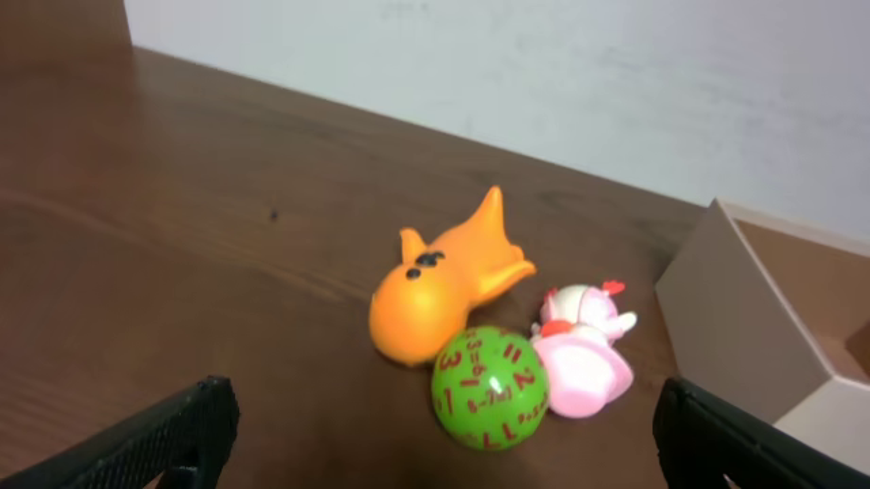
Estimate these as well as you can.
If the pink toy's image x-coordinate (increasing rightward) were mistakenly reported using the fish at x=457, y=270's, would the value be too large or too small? too small
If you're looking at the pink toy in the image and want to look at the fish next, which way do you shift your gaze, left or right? left
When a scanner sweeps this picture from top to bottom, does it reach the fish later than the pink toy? no
